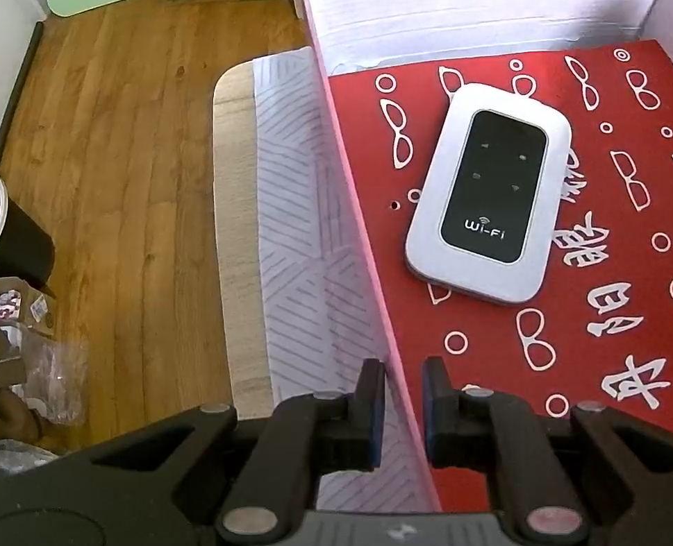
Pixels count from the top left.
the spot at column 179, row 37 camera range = 1.239 meters.
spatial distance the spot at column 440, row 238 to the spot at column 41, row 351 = 1.005 meters.
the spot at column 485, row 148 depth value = 0.220 meters.
